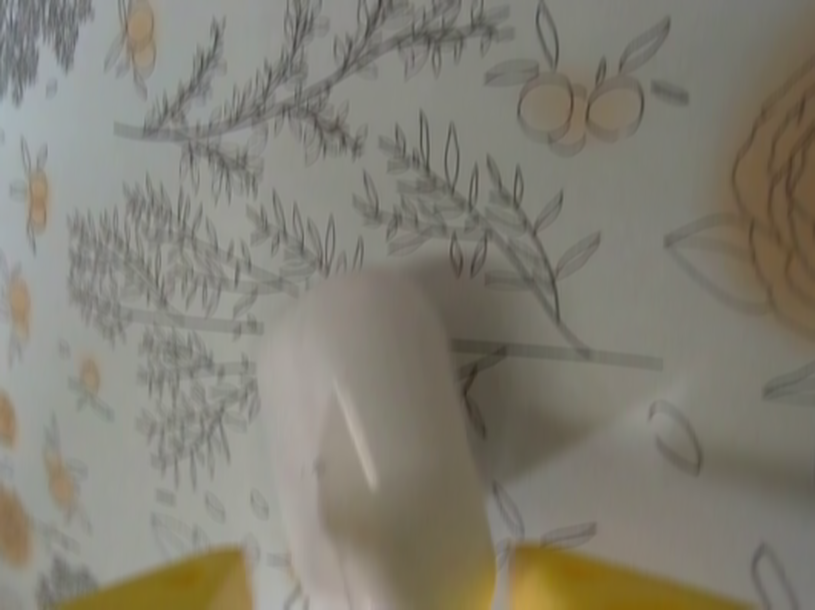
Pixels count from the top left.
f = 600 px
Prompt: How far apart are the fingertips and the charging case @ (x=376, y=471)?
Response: 2.1cm

